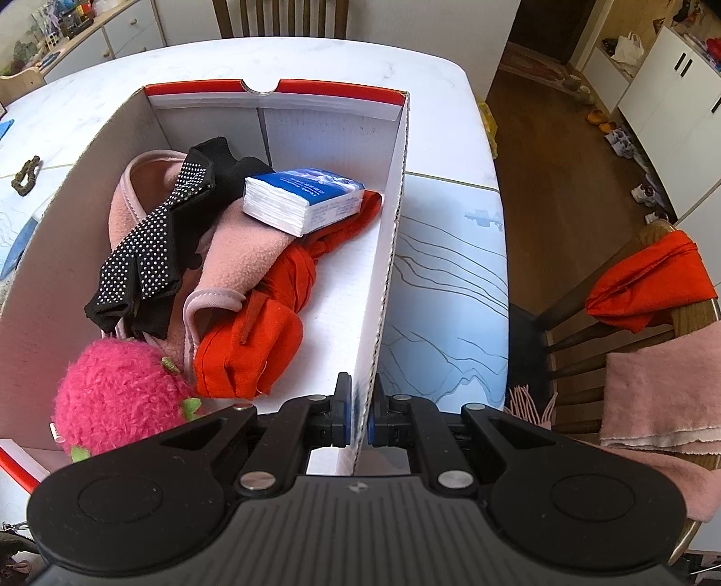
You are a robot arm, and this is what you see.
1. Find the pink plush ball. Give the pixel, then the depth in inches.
(117, 400), 5 inches
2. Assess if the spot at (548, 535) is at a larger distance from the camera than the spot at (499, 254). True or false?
False
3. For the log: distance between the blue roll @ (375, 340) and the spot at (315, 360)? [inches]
Not found
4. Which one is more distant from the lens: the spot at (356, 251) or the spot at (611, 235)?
The spot at (611, 235)
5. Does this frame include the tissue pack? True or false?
True
